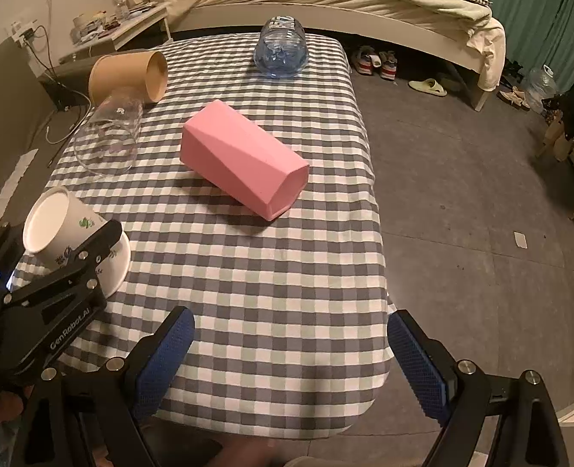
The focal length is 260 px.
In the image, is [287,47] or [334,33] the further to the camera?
[334,33]

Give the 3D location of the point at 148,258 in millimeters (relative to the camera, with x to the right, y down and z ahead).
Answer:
(-115, 21, 198)

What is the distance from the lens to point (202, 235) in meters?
0.21

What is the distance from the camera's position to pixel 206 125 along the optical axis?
18.4 centimetres

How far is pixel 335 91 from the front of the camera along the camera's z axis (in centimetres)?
30.2

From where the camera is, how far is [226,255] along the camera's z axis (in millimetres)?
200

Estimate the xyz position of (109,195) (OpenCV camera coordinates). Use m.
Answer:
(-0.183, -0.039, 0.227)

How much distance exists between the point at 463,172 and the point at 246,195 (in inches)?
43.37

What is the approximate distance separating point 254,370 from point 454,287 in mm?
776

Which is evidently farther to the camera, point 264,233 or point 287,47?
point 287,47

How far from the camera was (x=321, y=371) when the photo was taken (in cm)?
16.1

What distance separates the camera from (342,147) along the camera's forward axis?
25.2cm

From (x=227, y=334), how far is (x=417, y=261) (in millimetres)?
725

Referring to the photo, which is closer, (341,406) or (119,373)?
(119,373)

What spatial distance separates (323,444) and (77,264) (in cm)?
69.5

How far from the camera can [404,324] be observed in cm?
9.2

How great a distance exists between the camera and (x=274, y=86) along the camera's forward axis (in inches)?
12.02
